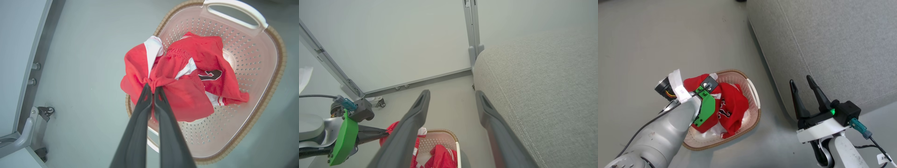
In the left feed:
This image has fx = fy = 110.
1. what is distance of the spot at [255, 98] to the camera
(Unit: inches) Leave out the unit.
8.6
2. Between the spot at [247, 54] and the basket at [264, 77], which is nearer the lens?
basket at [264, 77]
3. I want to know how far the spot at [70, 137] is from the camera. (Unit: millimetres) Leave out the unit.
524
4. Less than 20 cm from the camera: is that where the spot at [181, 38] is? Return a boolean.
false
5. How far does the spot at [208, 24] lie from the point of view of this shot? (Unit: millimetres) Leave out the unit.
263
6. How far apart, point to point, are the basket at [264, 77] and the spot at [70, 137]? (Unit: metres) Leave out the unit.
0.731
